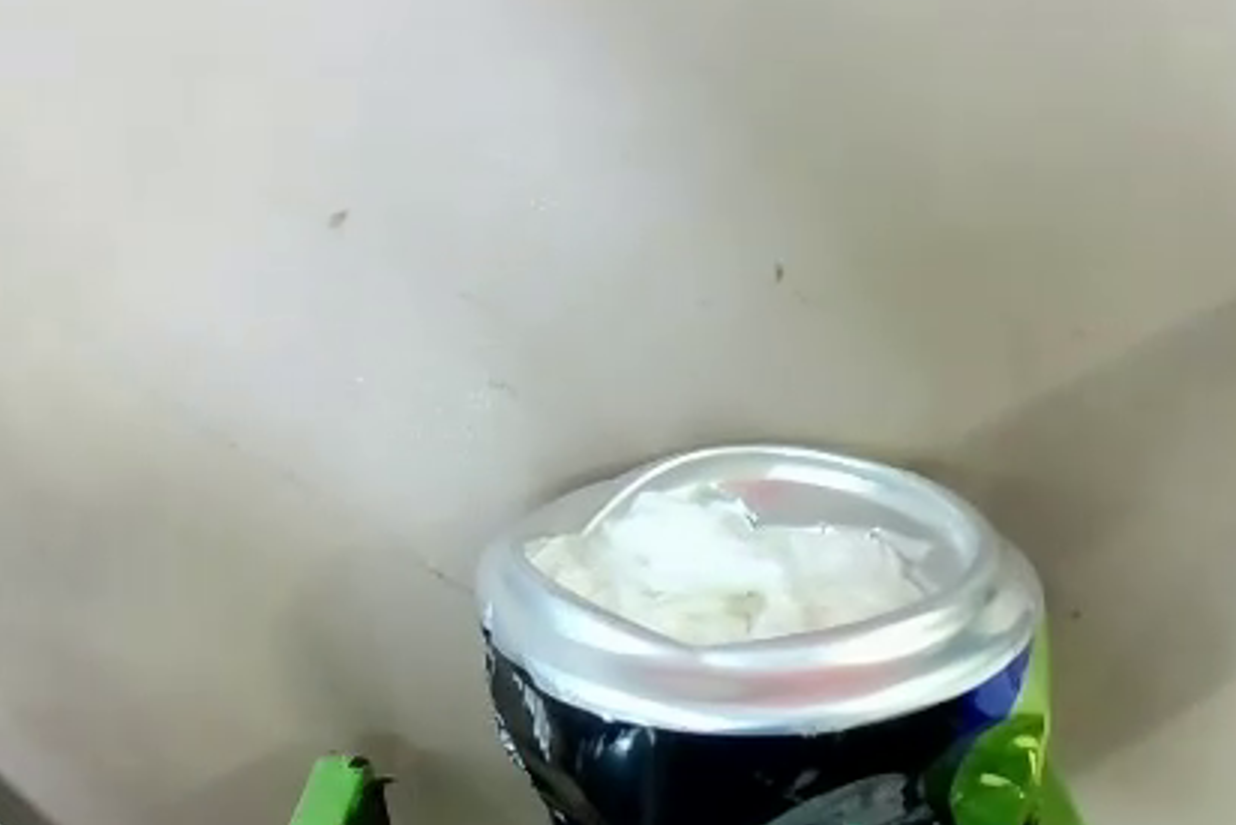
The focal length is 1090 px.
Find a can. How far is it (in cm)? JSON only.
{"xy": [781, 808], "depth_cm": 9.5}
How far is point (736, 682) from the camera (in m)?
0.09
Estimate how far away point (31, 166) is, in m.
0.12
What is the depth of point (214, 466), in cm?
13.6
